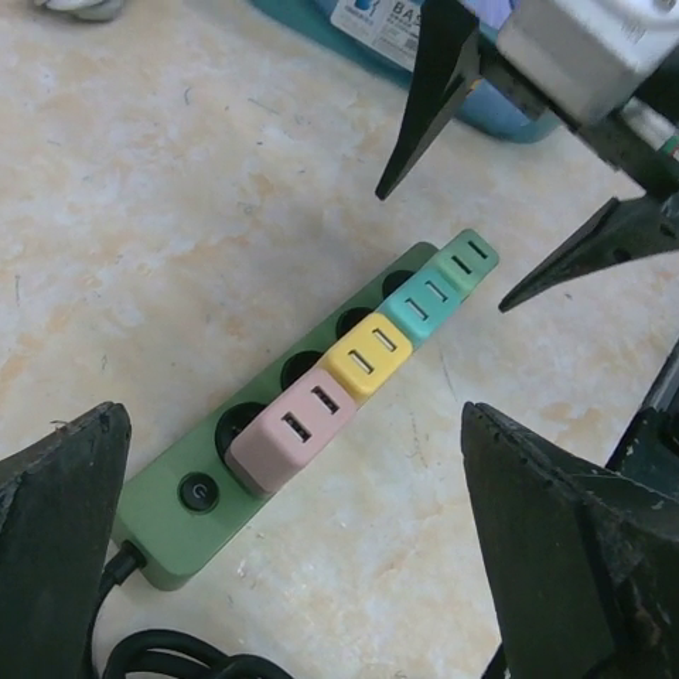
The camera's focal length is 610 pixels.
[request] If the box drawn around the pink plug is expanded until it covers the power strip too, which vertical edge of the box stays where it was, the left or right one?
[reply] Right
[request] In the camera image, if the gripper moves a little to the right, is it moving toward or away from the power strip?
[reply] Away from
